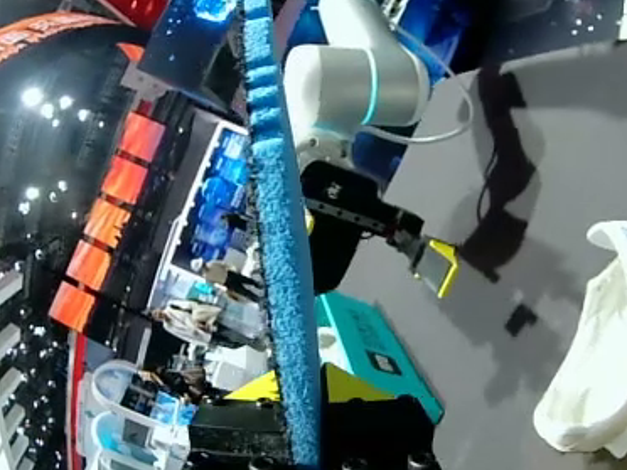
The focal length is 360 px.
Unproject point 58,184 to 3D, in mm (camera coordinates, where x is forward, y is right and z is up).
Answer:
(4550, -4044, 791)

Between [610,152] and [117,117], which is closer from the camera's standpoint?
[610,152]

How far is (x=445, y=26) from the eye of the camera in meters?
2.210

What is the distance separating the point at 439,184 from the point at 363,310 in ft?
1.031

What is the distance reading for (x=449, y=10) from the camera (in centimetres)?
220.0

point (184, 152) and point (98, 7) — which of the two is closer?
point (98, 7)

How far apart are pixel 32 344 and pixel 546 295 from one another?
7.339m

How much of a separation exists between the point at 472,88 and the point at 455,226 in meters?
0.371

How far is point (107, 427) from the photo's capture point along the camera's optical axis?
166.83 inches

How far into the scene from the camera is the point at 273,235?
0.067m

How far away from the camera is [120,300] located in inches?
221.78

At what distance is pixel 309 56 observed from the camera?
13.10 inches

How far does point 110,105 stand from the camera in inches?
190.44

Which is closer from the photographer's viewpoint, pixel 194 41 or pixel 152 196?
pixel 194 41

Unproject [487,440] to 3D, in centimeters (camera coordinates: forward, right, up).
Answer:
(34.3, 20.8, -25.1)

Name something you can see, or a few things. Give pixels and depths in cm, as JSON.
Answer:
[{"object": "insole", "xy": [282, 238], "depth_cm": 6.7}]

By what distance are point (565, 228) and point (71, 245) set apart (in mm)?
6770

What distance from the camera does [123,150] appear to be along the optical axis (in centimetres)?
525.9
